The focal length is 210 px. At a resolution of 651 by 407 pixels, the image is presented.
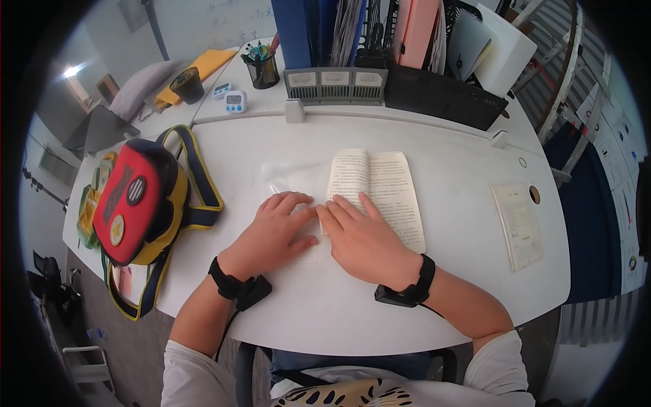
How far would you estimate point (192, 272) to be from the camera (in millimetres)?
350

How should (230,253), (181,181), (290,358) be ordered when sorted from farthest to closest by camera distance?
(290,358) → (181,181) → (230,253)

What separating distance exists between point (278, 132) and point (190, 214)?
0.270 metres

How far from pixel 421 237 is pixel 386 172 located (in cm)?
14.2

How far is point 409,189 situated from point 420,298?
20.9cm

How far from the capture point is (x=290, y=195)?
333mm

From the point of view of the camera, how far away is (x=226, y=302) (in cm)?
26.2

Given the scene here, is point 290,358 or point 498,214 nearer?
point 498,214

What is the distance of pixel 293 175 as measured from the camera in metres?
0.402

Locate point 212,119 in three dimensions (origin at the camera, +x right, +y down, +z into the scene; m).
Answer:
(-0.335, -0.245, 0.457)

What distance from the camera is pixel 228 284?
9.93 inches

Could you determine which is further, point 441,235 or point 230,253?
point 441,235

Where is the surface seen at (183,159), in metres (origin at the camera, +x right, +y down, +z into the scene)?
(-0.384, -0.126, 0.413)

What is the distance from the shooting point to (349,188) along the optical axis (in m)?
0.372

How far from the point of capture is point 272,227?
0.301 m

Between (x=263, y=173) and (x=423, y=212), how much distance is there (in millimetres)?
329

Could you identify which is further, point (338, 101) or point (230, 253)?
point (338, 101)

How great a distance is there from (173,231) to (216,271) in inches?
6.23

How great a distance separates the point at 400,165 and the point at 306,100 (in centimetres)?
27.2

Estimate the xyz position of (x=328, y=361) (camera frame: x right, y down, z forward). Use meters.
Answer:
(-0.019, 0.374, 0.414)

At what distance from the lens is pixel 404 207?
37.0 cm

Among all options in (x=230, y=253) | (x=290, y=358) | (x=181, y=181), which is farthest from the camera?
(x=290, y=358)

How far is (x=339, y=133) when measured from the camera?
44.8 centimetres
